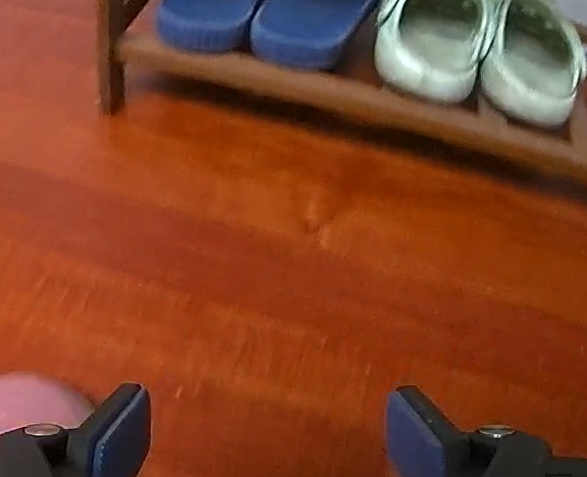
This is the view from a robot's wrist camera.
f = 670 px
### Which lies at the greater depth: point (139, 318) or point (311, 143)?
Point (311, 143) sits farther back.

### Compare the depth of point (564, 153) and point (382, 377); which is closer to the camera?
It's point (382, 377).

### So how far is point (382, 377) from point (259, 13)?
About 25.2cm.

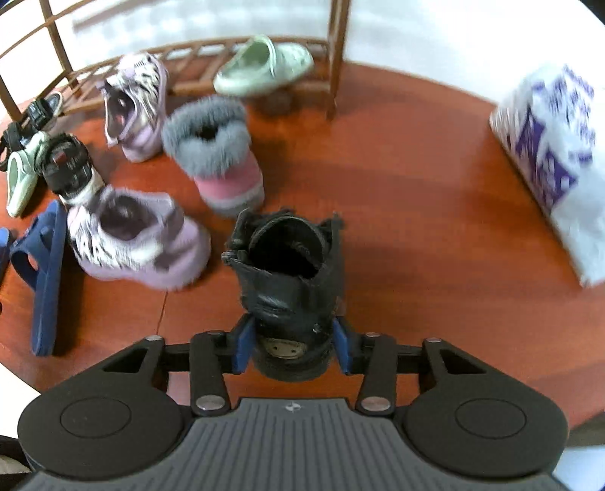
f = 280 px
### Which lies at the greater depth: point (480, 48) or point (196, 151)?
Point (480, 48) sits farther back.

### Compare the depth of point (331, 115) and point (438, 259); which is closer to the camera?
It's point (438, 259).

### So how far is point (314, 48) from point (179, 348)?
About 56.3cm.

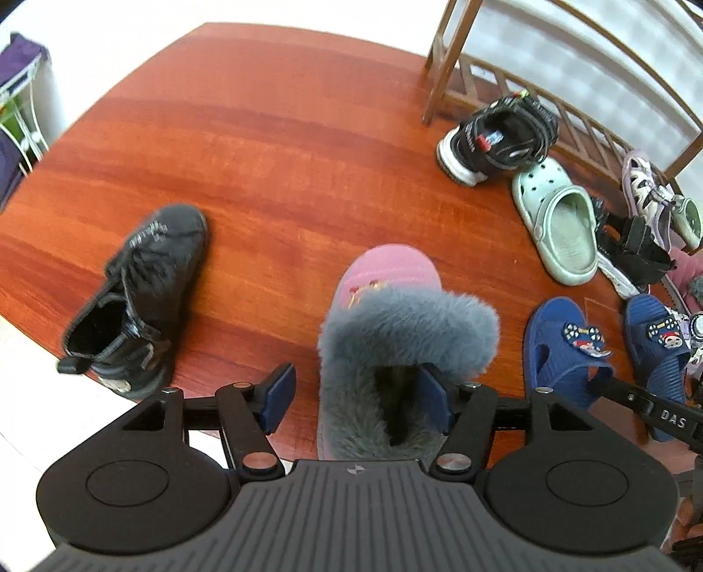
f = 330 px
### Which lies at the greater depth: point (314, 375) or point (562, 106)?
Point (562, 106) sits farther back.

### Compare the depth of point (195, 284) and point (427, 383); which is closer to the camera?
It's point (427, 383).

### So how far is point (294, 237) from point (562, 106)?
About 58.1cm.

